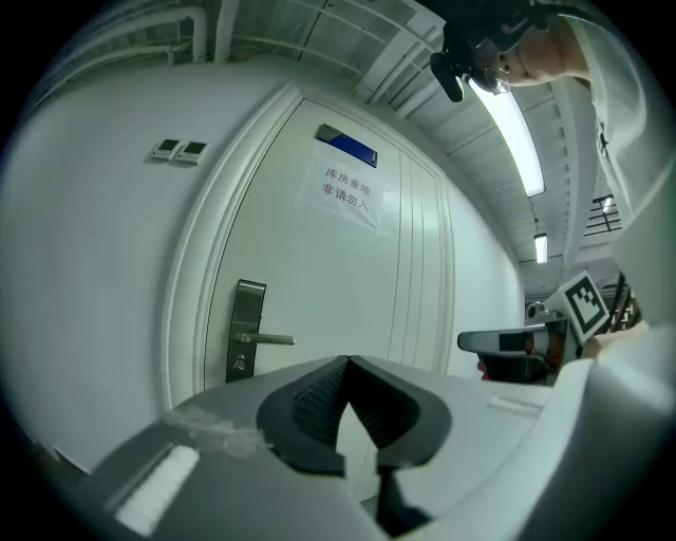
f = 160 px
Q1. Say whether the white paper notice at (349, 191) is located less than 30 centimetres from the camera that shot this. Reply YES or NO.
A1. NO

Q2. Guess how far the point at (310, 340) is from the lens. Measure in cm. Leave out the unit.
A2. 43.4

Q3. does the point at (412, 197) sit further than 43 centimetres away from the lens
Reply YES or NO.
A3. YES

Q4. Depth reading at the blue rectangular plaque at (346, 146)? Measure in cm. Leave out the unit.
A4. 59.3

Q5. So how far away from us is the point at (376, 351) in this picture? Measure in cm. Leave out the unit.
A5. 51.7

